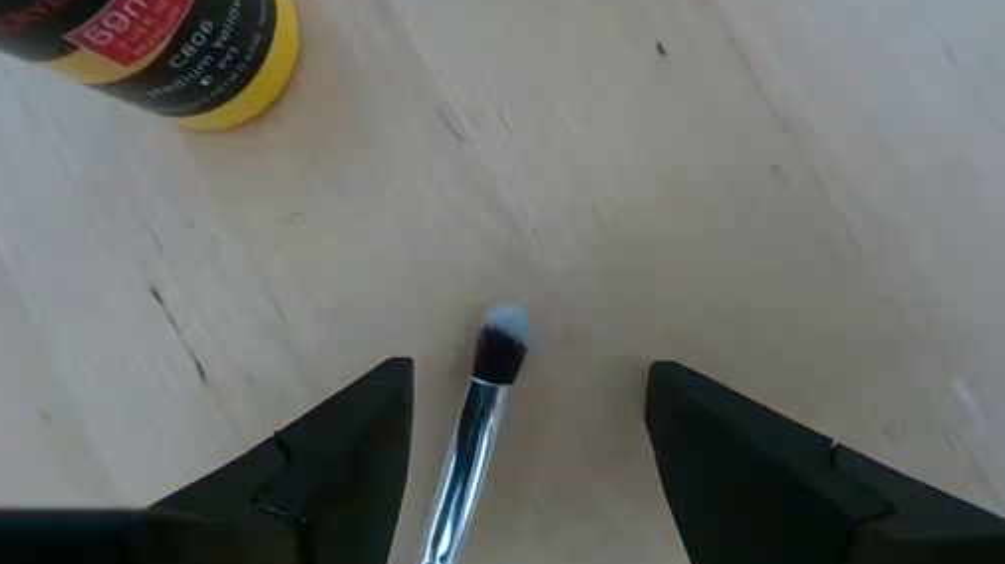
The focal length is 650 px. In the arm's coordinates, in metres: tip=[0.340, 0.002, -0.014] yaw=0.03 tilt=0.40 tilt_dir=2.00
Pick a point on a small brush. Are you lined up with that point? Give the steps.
Small brush: pixel (465, 479)
Spot straight below the gripper: (530, 386)
Error right in the picture ≈ -0.009 m
Error up in the picture ≈ -0.014 m
Picture right, in the arm's axes = (cos(yaw), sin(yaw)) = (cos(0.03), sin(0.03)) = (1.000, 0.030)
Picture up, in the arm's axes = (-sin(yaw), cos(yaw)) = (-0.030, 1.000)
Move = error right × picture right + error up × picture up = -0.009 × (1.000, 0.030) + (-0.014) × (-0.030, 1.000) = (-0.009, -0.014) m
Target = tip + move = (0.340, 0.002) + (-0.009, -0.014) = (0.331, -0.012) m
Length of the move = √((-0.009)² + (-0.014)²) = 0.017 m
Lined up (within 0.02 m)? 0.017 < 0.02, so yes
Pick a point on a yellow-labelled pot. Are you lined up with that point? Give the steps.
Yellow-labelled pot: pixel (108, 4)
Spot straight below the gripper: (530, 386)
Error right in the picture ≈ -0.046 m
Error up in the picture ≈ 0.050 m
Picture right, in the arm's axes = (cos(yaw), sin(yaw)) = (cos(0.03), sin(0.03)) = (1.000, 0.030)
Picture up, in the arm's axes = (-sin(yaw), cos(yaw)) = (-0.030, 1.000)
Move = error right × picture right + error up × picture up = -0.046 × (1.000, 0.030) + 0.050 × (-0.030, 1.000) = (-0.048, 0.049) m
Target = tip + move = (0.340, 0.002) + (-0.048, 0.049) = (0.292, 0.051) m
Length of the move = √((-0.048)² + 0.049²) = 0.069 m
Lined up (within 0.02 m)? 0.069 ≥ 0.02, so no
